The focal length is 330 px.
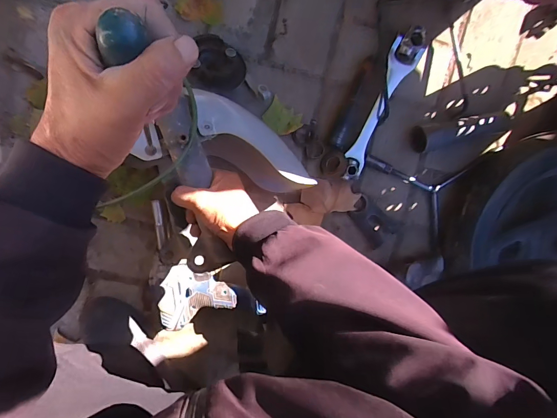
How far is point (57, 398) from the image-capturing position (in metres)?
0.28

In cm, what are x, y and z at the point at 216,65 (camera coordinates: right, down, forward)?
(-9.2, -21.1, 48.4)

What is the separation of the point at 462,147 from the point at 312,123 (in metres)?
0.25

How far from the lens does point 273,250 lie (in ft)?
0.99

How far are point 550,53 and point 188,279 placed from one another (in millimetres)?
700

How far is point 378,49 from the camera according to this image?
532mm

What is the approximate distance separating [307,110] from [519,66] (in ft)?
1.21

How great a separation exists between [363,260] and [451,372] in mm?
99

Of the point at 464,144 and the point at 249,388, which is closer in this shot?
the point at 249,388

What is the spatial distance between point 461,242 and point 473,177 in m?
0.11

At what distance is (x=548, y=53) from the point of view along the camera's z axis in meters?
0.58

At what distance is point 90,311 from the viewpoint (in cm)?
52.7

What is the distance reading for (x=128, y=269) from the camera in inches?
21.66

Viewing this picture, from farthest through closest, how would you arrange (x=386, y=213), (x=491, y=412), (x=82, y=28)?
(x=386, y=213), (x=491, y=412), (x=82, y=28)

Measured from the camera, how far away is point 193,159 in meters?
0.38

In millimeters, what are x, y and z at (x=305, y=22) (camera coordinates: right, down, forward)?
(41, -291, 523)

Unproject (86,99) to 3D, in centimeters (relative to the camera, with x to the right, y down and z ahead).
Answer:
(-10.2, -5.8, 17.0)

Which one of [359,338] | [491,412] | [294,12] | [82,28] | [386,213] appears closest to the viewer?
[82,28]

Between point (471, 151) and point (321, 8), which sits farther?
point (471, 151)

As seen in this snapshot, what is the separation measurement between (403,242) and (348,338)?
38.2 centimetres

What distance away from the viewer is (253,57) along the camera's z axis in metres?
0.52

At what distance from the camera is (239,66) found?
0.49 meters

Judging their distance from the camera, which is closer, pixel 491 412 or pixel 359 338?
pixel 491 412
